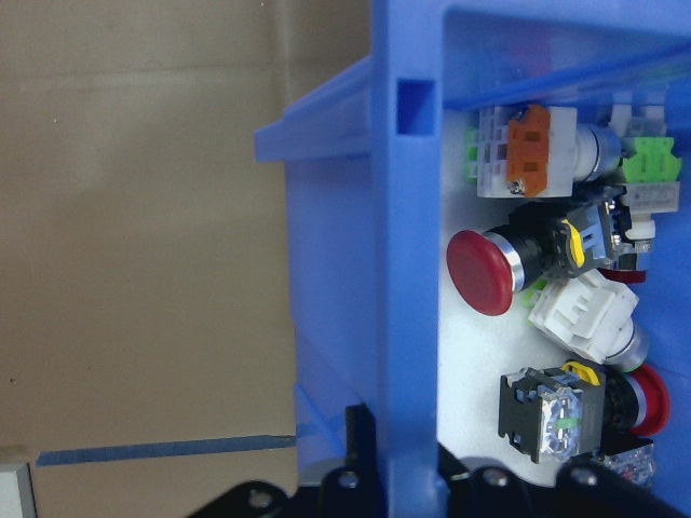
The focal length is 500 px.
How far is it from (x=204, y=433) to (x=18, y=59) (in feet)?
0.873

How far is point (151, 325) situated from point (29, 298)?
7.9 centimetres

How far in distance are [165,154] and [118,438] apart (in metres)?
0.191

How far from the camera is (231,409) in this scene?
13.21 inches

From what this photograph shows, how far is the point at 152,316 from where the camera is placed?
1.077ft

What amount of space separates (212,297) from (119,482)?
5.59 inches

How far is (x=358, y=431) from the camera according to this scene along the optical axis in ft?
0.434

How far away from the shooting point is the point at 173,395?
0.333 m

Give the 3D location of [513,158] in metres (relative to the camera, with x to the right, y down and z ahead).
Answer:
(0.073, -0.045, 0.223)

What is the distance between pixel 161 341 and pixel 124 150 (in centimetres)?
12.6

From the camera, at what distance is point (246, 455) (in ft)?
1.111

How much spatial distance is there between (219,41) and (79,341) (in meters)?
0.214

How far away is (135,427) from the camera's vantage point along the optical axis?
1.095 ft

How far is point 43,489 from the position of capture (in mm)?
334

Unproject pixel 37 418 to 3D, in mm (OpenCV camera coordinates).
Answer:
(-207, 106, 330)

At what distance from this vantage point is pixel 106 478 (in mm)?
336

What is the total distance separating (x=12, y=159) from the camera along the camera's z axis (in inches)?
12.36

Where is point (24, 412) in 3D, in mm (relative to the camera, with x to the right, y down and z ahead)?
(-216, 102, 329)
